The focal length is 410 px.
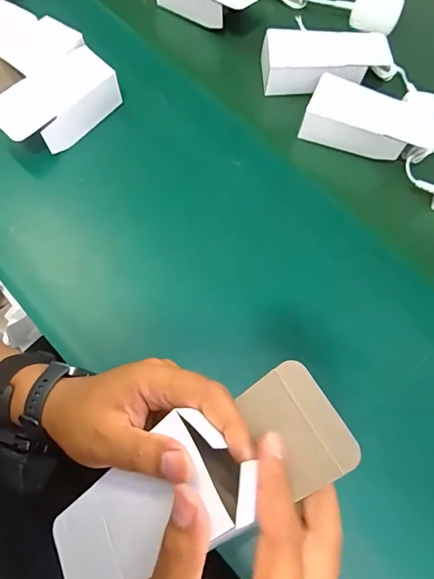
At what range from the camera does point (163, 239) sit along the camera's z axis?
0.494 m

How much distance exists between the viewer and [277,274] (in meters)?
0.501

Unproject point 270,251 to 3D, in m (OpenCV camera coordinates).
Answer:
(0.062, -0.044, 0.511)

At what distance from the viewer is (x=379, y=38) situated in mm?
566

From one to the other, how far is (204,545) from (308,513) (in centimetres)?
5.9

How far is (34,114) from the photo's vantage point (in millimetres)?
504

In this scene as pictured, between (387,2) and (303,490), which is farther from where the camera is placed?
(387,2)

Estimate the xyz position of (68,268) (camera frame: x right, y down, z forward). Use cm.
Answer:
(-16.7, -2.3, 45.0)

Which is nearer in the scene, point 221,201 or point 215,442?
point 215,442

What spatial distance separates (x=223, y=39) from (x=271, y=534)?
617 millimetres

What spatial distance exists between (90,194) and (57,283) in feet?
0.385

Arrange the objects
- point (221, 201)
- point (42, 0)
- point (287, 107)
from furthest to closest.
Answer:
point (42, 0) → point (287, 107) → point (221, 201)

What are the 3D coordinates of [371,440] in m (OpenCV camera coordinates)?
(0.149, 0.149, 0.410)

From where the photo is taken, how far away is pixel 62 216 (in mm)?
467

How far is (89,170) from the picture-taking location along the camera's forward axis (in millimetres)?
496

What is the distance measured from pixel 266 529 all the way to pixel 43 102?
50.9cm

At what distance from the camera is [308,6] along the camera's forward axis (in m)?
0.642

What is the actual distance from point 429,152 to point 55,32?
1.566 ft

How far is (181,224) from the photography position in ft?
1.650

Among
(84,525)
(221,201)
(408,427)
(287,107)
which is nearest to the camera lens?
(84,525)

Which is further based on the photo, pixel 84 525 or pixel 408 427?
pixel 408 427

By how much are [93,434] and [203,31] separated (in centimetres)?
57.7

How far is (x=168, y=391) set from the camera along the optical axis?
0.755 feet
